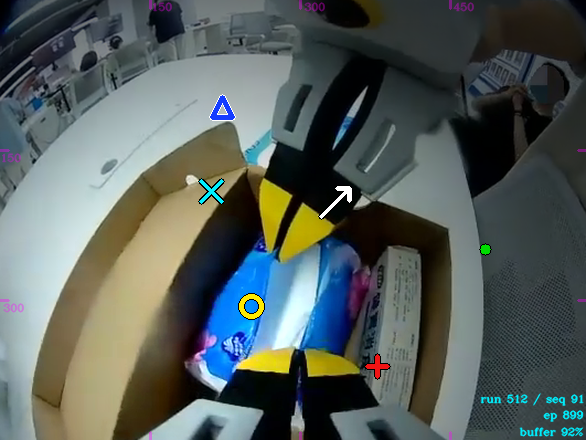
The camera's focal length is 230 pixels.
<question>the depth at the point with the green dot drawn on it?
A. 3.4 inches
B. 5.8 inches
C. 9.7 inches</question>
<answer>C. 9.7 inches</answer>
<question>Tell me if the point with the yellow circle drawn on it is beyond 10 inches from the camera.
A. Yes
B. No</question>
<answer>B. No</answer>
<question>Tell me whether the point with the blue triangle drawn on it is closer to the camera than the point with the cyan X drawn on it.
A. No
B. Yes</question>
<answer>A. No</answer>
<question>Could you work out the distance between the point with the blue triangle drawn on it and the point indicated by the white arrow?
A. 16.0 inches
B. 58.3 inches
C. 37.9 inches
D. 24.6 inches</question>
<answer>A. 16.0 inches</answer>
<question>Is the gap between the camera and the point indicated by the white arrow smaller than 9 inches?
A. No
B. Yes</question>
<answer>B. Yes</answer>
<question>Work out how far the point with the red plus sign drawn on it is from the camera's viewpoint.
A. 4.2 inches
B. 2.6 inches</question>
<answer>A. 4.2 inches</answer>
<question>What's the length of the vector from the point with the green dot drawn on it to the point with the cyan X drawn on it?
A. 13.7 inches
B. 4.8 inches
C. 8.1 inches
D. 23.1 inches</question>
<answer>A. 13.7 inches</answer>
